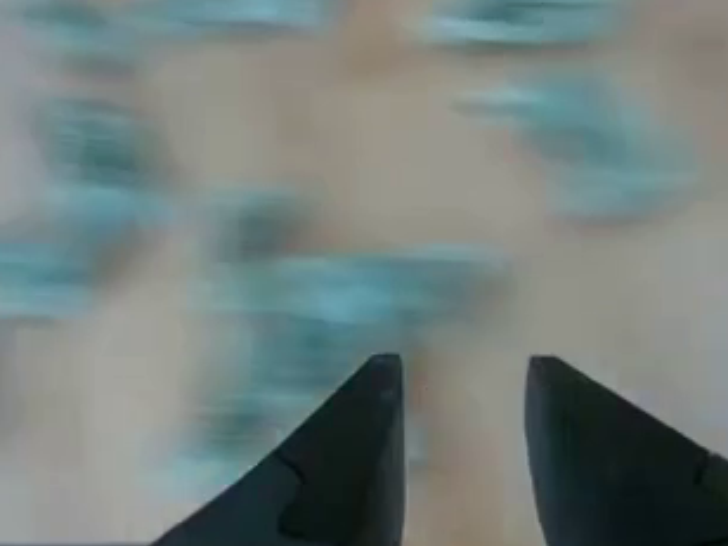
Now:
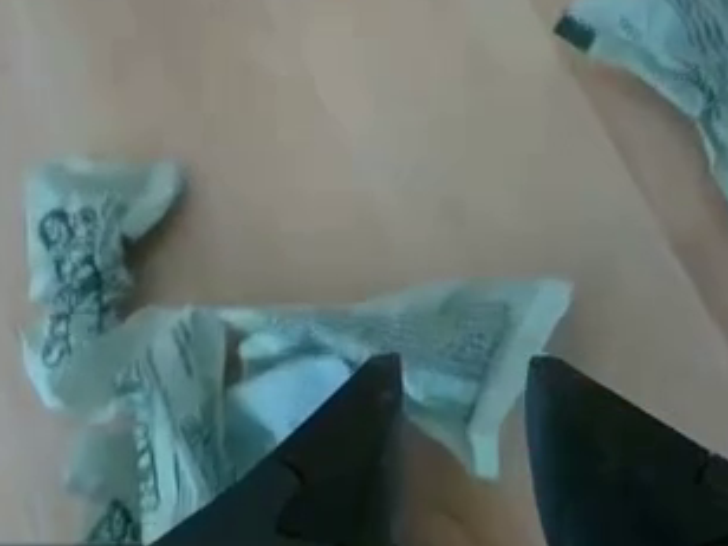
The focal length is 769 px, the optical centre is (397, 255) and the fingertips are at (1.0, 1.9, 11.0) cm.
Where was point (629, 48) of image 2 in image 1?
[525, 118]
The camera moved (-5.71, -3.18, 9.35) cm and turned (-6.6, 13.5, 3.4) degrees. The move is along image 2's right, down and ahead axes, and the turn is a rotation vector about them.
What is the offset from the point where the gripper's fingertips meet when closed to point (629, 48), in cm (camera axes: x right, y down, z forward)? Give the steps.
Match in image 1: (525, 118)
Lens distortion: small
Without the rotation = (525, 118) rotated by (6.6, -13.5, -3.4) degrees = (332, 24)
Parallax in x = 332 - 629 = -297 px
Pixels from centre = 332 - 397 = -65 px
Depth = (focal length · move right - pixels from centre · move ahead) / parallax = (769 · (-5.71) - (-65) · 9.35) / (-297) = (-4390.99 - (-607.75)) / (-297) = -3783.24 / (-297) = 12.7 cm
Right of the camera = (x - centre x) · depth / focal length = (629 - 397) · 12.7 / 769 = 3.8 cm
Down from the camera = (y - centre y) · depth / focal length = (48 - 255) · 12.7 / 769 = -3.4 cm
Offset = (right, down, depth) - fingertips = (3.8, -3.4, 12.7) - (1.0, 1.9, 11.0) = (2.8, -5.3, 1.7) cm
Would the fingertips close on that exact spot? no
